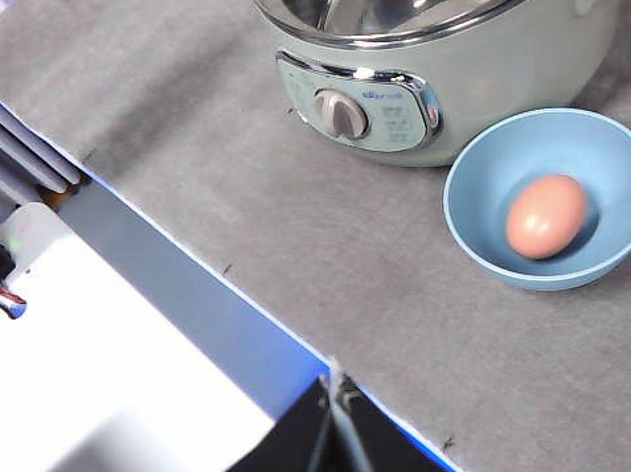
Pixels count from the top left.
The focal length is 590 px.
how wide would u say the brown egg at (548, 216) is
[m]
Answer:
Maybe 0.042 m.
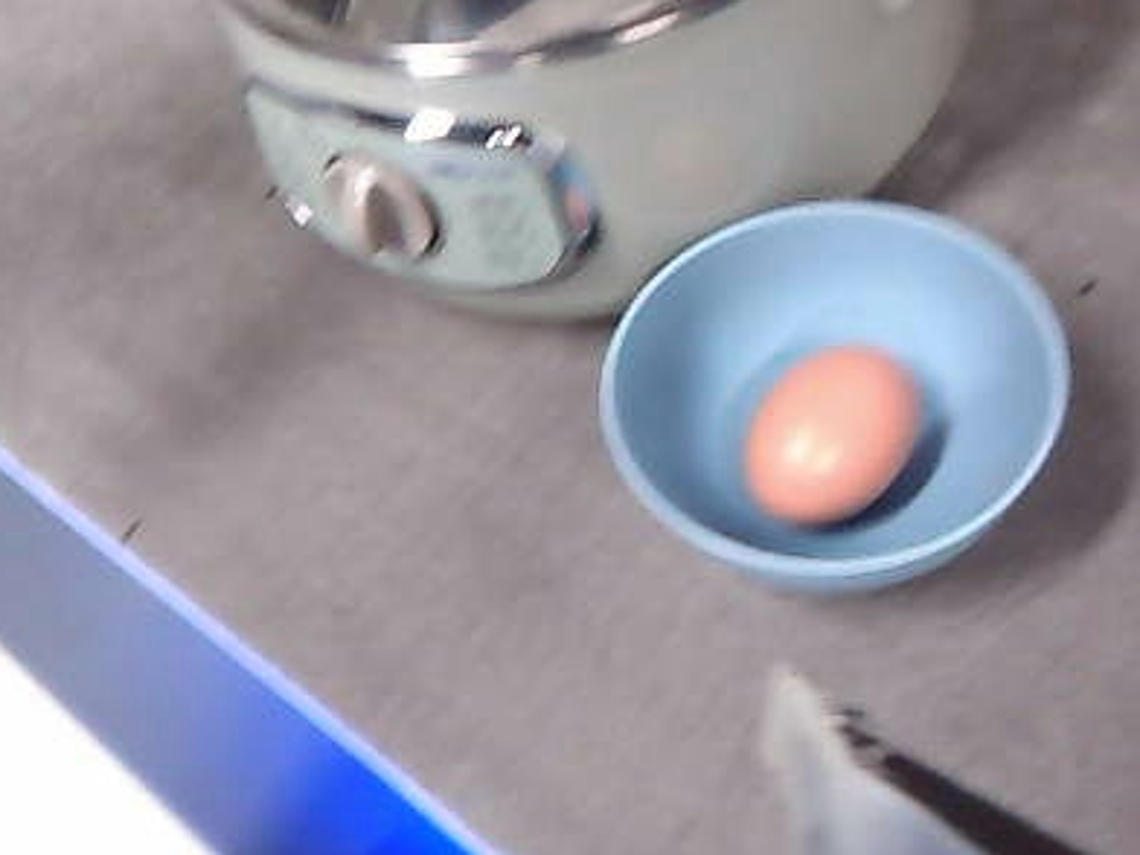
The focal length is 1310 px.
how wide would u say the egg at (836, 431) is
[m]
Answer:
Maybe 0.043 m.
